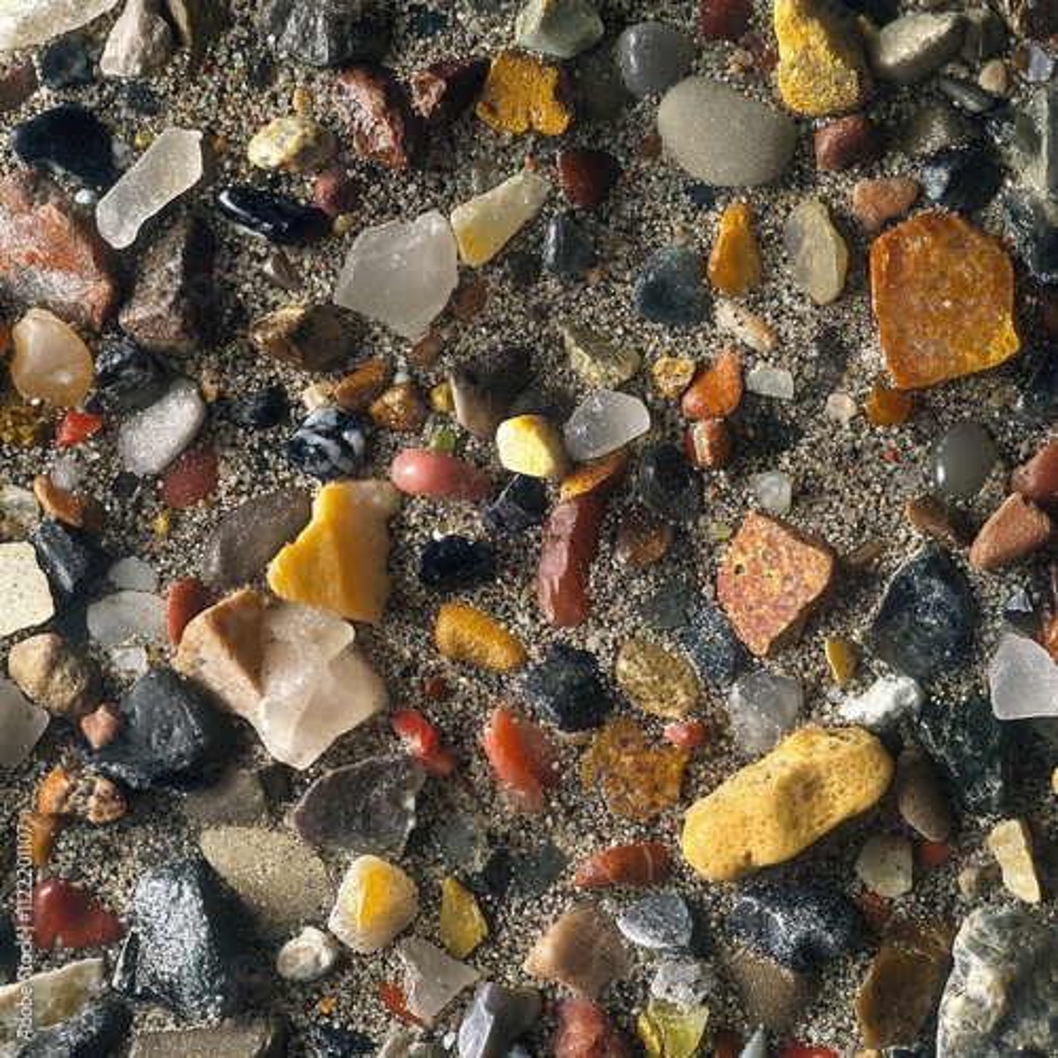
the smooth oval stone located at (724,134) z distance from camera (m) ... 0.27
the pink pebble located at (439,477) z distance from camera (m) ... 0.27
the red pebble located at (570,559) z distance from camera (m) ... 0.27
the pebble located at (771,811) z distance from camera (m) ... 0.26
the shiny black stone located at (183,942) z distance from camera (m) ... 0.28
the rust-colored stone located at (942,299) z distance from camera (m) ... 0.26
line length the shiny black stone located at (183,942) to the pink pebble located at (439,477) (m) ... 0.06
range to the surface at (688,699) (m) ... 0.27
